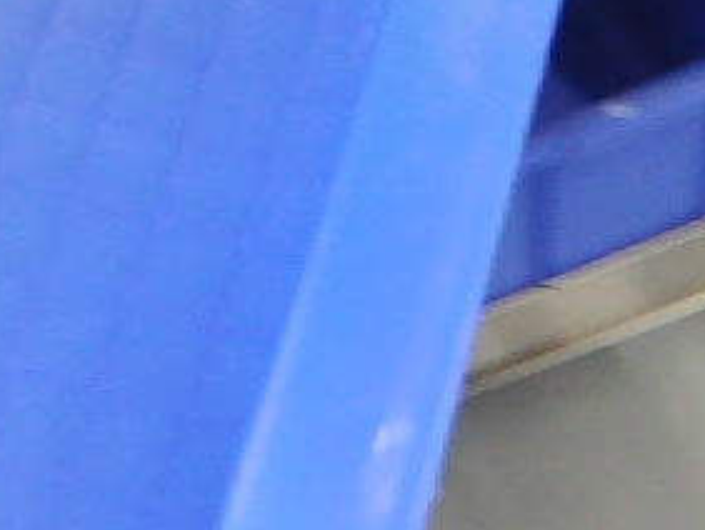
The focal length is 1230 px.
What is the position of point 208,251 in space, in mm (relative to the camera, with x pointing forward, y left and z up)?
(286, 33, 3)

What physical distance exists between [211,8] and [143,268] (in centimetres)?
7.1

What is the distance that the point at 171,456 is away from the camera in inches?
10.61

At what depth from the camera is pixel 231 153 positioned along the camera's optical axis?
0.964 ft

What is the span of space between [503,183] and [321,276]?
0.028 metres

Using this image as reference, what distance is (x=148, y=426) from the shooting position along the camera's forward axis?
26.8cm

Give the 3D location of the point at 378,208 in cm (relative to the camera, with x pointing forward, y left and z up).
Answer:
(16.5, -0.3, 0.7)

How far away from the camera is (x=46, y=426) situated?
0.843 feet

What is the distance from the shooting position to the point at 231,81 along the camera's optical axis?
299 mm

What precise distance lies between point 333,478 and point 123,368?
0.142 metres

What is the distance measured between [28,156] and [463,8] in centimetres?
13.1

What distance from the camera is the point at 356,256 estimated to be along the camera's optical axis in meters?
0.161

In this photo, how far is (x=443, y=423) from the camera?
147 millimetres

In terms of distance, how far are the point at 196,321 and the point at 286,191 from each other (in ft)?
0.130

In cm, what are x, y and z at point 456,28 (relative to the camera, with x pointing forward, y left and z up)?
(18.3, -1.4, 3.4)

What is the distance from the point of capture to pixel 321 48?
310 mm

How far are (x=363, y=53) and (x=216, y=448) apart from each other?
106 mm

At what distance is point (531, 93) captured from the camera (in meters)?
0.178
